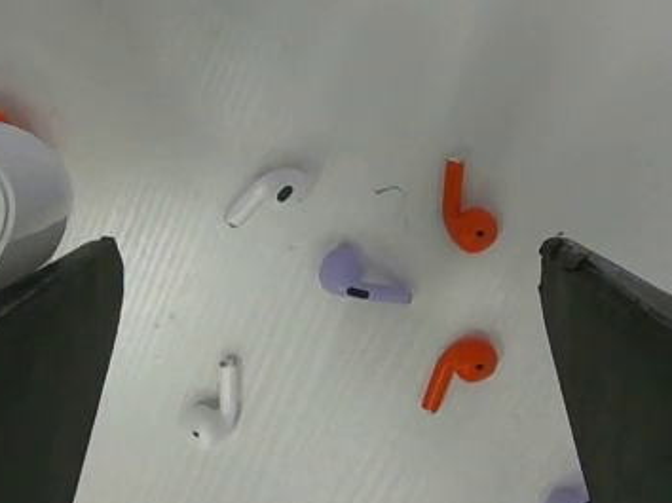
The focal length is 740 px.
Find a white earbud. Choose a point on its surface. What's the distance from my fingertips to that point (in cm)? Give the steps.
Where the fingertips would meet: pixel (328, 253), depth ≈ 14.9 cm
White earbud: pixel (209, 418), depth ≈ 26.2 cm
Ahead = object depth - fingertip depth = 26.2 - 14.9 = 11.3 cm
Right of the fingertips ≈ -4.4 cm
Down from the fingertips ≈ 7.1 cm
Straight-line distance = √(ahead² + right² + down²) = √(11.3² + (-4.4)² + 7.1²) = 14.1 cm
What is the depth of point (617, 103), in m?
0.25
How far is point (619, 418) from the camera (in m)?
0.11
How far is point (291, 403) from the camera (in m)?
0.27
